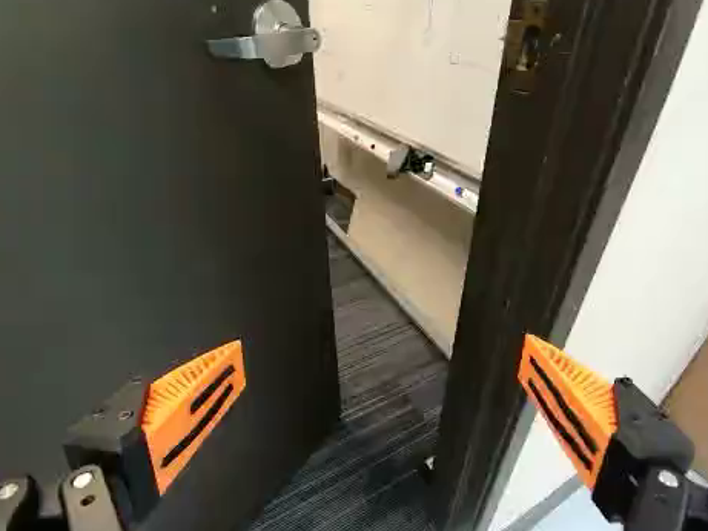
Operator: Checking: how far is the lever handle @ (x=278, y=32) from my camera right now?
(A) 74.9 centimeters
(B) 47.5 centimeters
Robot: (B) 47.5 centimeters
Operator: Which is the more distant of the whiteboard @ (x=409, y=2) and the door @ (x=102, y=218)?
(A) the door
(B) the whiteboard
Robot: (B) the whiteboard
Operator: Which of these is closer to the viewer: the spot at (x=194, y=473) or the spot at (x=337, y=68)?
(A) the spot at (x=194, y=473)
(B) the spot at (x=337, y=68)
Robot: (A) the spot at (x=194, y=473)
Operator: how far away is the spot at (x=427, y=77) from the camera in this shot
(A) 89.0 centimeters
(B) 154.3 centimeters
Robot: (A) 89.0 centimeters
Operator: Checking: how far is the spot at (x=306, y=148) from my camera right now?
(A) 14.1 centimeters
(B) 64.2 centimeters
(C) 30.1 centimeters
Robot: (B) 64.2 centimeters
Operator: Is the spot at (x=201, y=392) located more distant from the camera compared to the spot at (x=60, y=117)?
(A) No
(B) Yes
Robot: (A) No
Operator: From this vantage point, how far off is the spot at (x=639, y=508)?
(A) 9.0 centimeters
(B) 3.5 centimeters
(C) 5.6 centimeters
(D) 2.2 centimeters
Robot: (A) 9.0 centimeters
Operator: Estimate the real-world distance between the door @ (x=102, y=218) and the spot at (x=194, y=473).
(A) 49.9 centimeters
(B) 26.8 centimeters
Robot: (A) 49.9 centimeters
